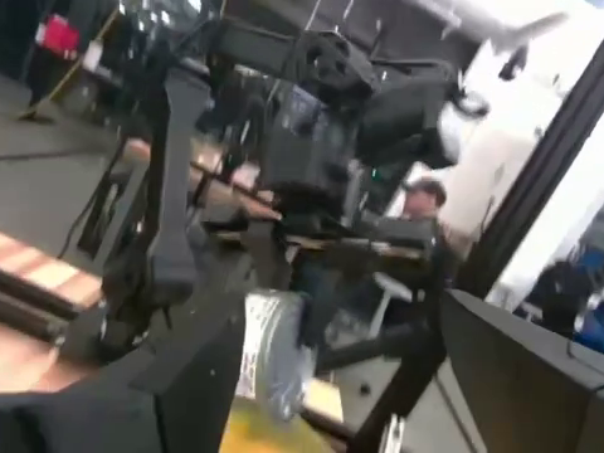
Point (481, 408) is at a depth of 8.5 cm.
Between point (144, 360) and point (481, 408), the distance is 6.9 cm.
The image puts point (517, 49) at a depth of 422.1 cm.
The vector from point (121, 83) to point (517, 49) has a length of 414.6 cm.
